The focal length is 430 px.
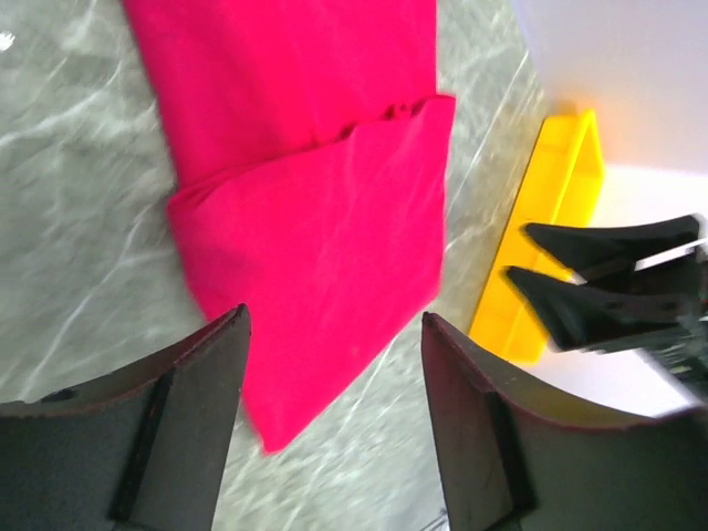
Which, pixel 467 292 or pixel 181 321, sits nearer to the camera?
pixel 181 321

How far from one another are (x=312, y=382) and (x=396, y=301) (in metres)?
0.12

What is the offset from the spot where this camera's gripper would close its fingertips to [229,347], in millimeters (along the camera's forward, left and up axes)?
(-24, 30, -5)

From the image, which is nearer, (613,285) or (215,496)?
(215,496)

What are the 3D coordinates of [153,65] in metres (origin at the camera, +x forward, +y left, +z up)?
(0.198, 0.092, 0.094)

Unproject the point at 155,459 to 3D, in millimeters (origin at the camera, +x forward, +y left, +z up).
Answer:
(80, 37, -36)

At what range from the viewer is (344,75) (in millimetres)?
283

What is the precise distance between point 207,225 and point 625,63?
0.50 metres

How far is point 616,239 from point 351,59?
0.792ft

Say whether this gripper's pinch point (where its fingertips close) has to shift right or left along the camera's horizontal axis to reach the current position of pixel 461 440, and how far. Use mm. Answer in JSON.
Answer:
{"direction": "right", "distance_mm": 30}

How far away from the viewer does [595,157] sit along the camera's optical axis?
0.69 m

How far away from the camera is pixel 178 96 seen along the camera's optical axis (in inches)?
8.23

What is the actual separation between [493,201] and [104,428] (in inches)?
22.08

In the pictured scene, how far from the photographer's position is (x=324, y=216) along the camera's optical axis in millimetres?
292

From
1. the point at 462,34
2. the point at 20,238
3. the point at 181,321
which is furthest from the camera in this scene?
the point at 462,34

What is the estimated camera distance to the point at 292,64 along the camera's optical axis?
252 millimetres

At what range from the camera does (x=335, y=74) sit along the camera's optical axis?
0.909ft

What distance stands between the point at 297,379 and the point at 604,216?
688mm

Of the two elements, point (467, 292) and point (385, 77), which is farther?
point (467, 292)

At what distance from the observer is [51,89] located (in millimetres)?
173

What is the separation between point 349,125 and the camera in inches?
11.65

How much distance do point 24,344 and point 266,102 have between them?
171mm

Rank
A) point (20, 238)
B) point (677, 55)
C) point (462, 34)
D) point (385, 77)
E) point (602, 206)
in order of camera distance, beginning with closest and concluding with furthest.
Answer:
point (20, 238) → point (385, 77) → point (462, 34) → point (677, 55) → point (602, 206)

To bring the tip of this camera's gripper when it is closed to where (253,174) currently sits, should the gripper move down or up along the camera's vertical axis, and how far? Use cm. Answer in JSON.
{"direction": "up", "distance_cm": 7.0}

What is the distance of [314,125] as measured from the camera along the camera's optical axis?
27.2cm

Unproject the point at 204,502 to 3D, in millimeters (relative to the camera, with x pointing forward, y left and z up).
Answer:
(106, 37, -58)

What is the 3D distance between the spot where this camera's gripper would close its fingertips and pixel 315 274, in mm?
157
